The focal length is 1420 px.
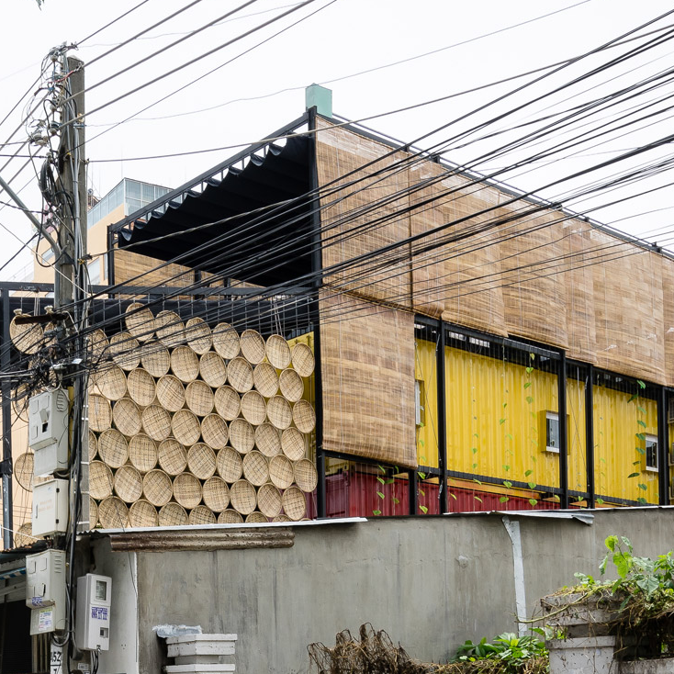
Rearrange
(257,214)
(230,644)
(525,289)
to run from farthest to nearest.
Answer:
(525,289), (257,214), (230,644)

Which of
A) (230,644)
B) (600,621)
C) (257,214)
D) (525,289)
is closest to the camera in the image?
(600,621)

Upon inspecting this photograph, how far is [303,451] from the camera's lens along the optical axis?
1729 centimetres

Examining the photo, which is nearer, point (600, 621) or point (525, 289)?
point (600, 621)

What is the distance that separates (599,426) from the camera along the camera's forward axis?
22758 millimetres

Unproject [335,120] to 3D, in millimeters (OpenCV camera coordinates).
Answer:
(-25, -2706, 17786)

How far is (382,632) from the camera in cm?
1235

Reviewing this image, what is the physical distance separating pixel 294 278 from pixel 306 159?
5.66 feet

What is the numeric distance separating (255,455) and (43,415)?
4375mm

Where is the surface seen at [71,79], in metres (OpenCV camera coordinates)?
(-2.57, -2.50, 13.52)

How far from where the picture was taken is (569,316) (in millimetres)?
21696

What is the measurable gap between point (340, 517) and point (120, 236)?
582 cm

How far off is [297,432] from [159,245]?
15.1 feet

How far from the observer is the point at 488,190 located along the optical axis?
20.7 m

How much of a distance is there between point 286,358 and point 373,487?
2291 mm

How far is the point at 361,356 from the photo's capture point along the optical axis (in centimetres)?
1784

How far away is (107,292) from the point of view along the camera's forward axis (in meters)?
12.9

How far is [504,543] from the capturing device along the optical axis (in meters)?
16.3

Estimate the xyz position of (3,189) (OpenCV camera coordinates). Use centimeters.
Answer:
(-294, -130, 1226)

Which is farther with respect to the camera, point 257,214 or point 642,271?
point 642,271

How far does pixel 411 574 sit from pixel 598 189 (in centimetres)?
585

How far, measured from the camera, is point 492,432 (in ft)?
67.4

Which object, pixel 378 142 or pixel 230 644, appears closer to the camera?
pixel 230 644
